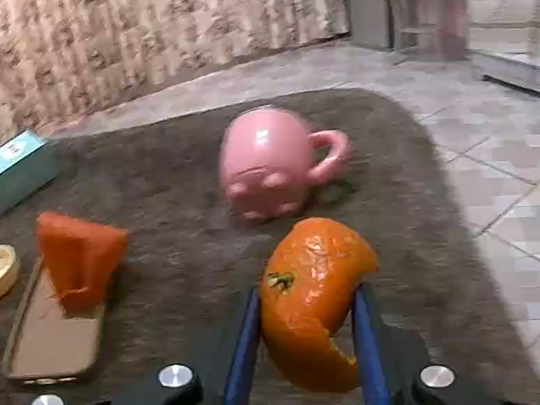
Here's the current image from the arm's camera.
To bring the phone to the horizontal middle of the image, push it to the right.
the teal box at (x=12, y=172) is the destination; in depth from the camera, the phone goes farther
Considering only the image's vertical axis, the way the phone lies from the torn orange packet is down.
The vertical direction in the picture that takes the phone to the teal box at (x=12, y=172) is up.
